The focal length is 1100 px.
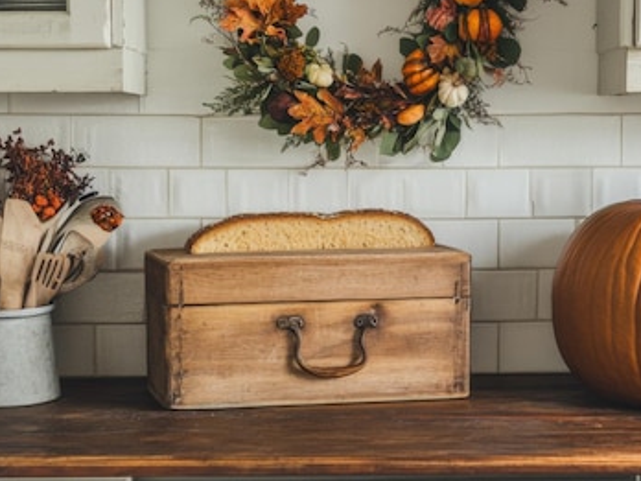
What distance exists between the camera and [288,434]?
1.70 metres

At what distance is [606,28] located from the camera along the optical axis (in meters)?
1.95

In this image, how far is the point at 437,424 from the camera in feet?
5.73

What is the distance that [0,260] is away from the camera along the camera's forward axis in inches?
73.3

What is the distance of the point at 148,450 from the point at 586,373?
752mm

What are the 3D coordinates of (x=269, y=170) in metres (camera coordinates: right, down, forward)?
(-0.10, -0.13, 2.11)

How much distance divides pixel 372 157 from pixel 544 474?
759mm

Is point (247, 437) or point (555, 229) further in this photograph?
point (555, 229)

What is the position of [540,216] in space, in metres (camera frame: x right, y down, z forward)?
(0.43, -0.05, 2.12)

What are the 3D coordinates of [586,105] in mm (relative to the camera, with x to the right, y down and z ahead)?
(512, -258, 2089)

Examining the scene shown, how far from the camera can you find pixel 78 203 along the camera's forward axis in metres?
1.98

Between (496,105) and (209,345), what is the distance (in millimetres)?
722

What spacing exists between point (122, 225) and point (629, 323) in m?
0.96

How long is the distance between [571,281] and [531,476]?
0.41 m

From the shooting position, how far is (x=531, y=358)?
215cm

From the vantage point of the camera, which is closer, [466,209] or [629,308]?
[629,308]

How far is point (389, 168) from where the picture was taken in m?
2.11

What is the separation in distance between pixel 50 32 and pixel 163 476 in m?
0.74

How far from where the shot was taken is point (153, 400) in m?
1.94

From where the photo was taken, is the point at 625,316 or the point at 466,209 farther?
the point at 466,209

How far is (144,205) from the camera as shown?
6.97 feet
